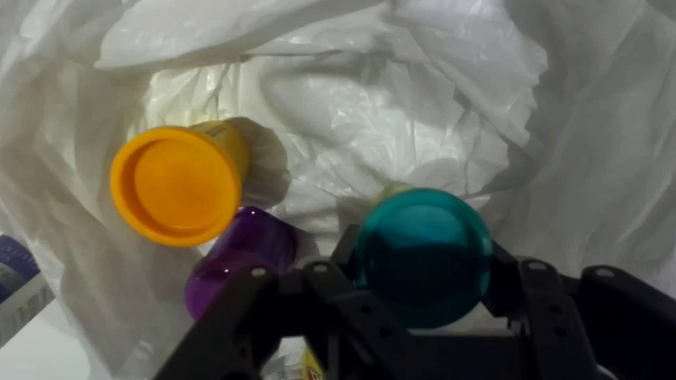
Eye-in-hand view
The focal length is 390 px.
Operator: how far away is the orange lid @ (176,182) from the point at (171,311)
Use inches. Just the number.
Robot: 3.4
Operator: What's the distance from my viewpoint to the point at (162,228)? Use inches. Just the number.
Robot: 6.5
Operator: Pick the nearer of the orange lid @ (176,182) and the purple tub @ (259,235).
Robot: orange lid
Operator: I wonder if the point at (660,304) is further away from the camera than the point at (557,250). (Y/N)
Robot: N
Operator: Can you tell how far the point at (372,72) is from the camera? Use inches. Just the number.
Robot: 7.0
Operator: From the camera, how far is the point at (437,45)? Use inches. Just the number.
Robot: 6.5
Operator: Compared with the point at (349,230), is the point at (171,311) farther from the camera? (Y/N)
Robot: Y
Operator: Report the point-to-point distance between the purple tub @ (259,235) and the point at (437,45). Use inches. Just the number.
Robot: 4.8
